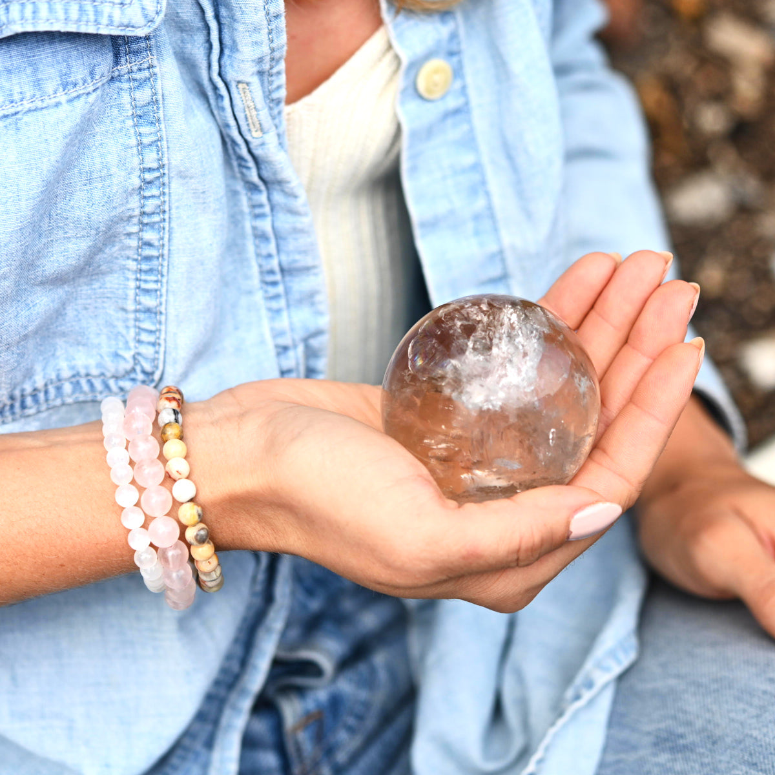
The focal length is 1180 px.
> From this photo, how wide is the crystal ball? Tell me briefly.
I'd say 69 mm.
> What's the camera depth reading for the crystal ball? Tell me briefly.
369 mm.
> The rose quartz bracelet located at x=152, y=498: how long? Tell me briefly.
Roughly 70 mm.
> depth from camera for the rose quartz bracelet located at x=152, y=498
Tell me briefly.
Depth: 373 mm.
